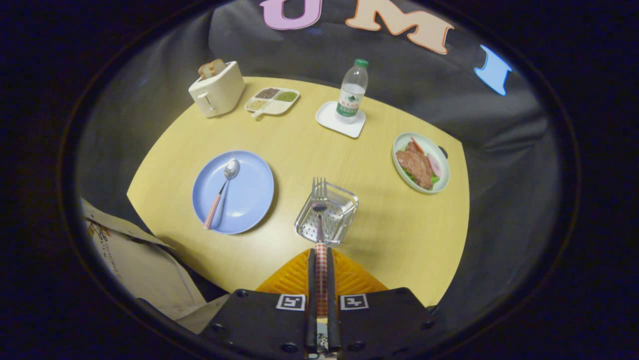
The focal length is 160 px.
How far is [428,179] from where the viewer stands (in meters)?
0.360

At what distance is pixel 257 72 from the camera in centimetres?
56.9

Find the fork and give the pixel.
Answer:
[319, 200]

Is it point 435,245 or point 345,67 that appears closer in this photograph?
point 435,245

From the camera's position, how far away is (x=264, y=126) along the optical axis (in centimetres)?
42.9

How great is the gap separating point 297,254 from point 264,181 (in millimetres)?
195

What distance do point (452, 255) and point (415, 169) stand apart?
1.037ft

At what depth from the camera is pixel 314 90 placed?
517mm

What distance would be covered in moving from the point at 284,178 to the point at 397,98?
559 millimetres

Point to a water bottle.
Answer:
(353, 92)

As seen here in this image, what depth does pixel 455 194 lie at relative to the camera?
0.389 meters

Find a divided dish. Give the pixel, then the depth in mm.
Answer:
(272, 101), 454 mm

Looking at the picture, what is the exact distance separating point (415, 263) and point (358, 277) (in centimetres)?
33.2

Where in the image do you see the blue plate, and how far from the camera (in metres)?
[249, 192], 0.341 metres

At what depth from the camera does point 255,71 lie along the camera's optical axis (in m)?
0.559

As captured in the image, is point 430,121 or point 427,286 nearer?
point 427,286

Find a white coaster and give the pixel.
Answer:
[329,120]

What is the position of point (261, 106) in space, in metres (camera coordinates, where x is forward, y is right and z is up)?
(0.444, -0.199, 0.298)

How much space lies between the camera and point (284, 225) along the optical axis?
32.9 centimetres

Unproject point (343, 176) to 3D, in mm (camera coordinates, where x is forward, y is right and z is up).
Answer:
(383, 48, 26)

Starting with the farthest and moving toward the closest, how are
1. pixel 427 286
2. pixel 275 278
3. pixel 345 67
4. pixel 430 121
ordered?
1. pixel 430 121
2. pixel 345 67
3. pixel 427 286
4. pixel 275 278

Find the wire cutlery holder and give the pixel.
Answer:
[344, 220]

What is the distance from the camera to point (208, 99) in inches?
13.56
